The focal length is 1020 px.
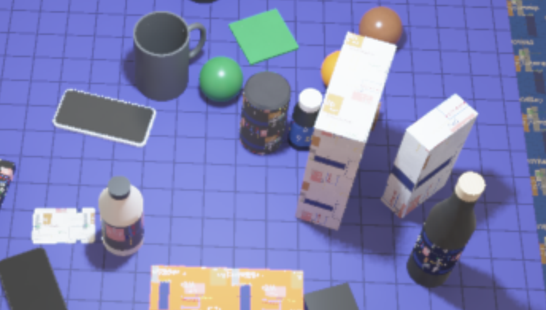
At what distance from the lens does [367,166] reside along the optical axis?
151.2 cm

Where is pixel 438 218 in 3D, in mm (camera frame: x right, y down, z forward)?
(206, 80, 1294)

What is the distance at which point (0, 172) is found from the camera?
1430 millimetres

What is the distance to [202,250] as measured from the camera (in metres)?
1.414

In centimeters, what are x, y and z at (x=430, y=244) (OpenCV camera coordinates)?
(20.2, 11.5, 132.6)

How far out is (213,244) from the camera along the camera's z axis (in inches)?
55.94

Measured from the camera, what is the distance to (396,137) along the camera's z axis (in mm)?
1543

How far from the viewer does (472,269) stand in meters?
1.436

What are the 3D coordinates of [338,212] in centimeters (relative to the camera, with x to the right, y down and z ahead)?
(9.0, 7.9, 140.9)

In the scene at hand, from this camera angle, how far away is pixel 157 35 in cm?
153.2

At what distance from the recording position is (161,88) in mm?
1512

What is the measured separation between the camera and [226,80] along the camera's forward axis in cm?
149.9
